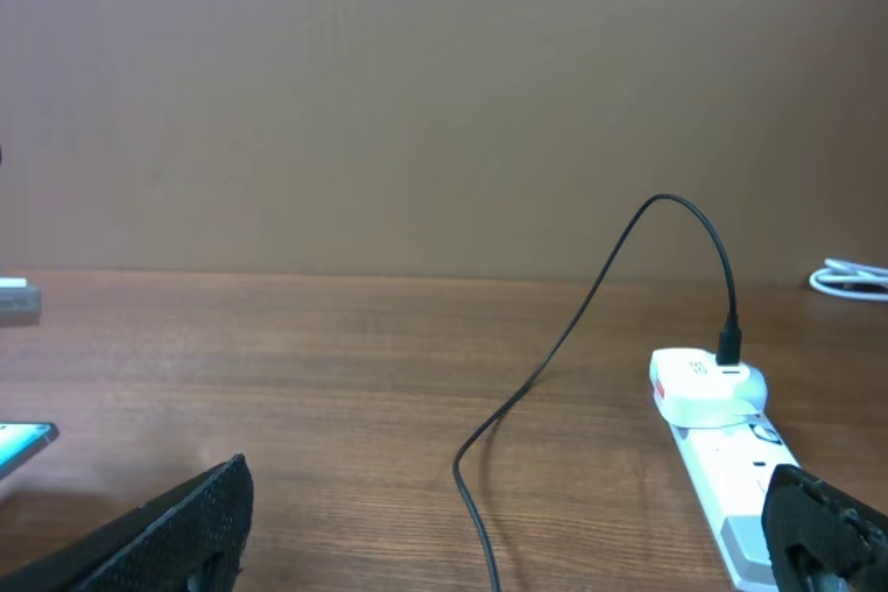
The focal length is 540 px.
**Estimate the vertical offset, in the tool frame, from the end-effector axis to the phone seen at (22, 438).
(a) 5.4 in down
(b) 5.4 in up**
(a)

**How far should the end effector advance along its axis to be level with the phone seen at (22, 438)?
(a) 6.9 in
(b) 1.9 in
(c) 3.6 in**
(a)

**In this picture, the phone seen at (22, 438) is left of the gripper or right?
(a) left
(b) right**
(a)

